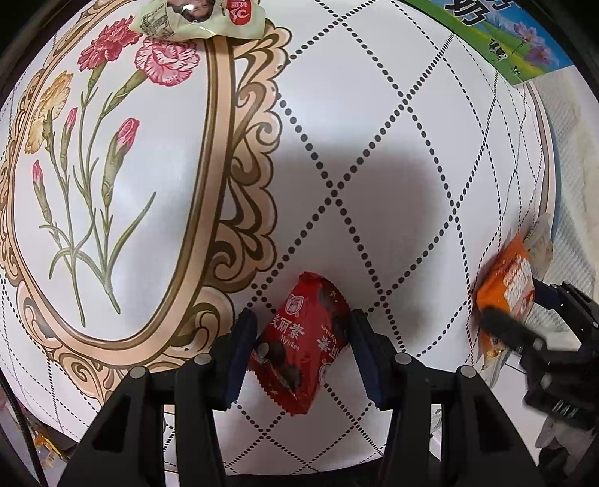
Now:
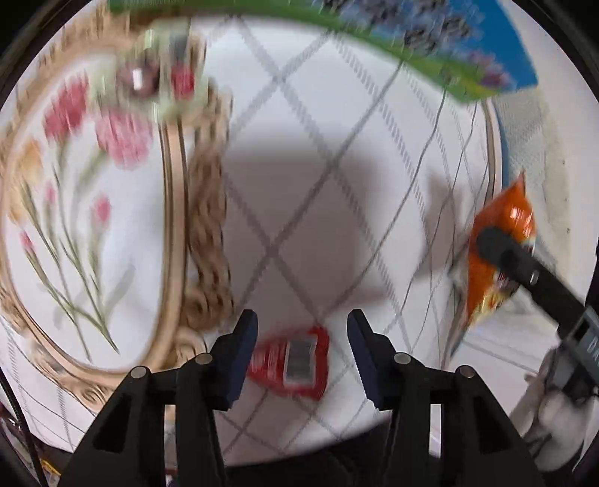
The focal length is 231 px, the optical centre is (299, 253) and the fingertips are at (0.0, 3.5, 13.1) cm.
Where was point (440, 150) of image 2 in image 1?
[503, 120]
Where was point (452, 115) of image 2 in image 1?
[507, 89]
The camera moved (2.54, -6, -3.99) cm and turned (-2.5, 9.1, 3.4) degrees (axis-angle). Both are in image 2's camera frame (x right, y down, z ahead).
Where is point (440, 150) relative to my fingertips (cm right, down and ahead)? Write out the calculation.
Same point in image 1: (503, 120)
Lens distortion: too large to triangulate
Depth by eye ~ 16.2 cm
Right of the camera ~ 12.6 cm
Down from the camera ~ -9.2 cm
Offset = (right, down, depth) - fingertips = (12.6, -9.2, 16.2) - (0.0, 3.5, 13.1) = (12.6, -12.7, 3.1) cm
Between the fingers? no
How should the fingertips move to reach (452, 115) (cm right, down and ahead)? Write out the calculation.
Same point in image 1: (507, 89)
Lens distortion: too large to triangulate
Depth by eye ~ 16.3 cm
Right of the camera ~ 15.6 cm
Down from the camera ~ -14.1 cm
Offset = (right, down, depth) - fingertips = (15.6, -14.1, 16.3) - (0.0, 3.5, 13.1) = (15.6, -17.6, 3.2) cm
Between the fingers? no
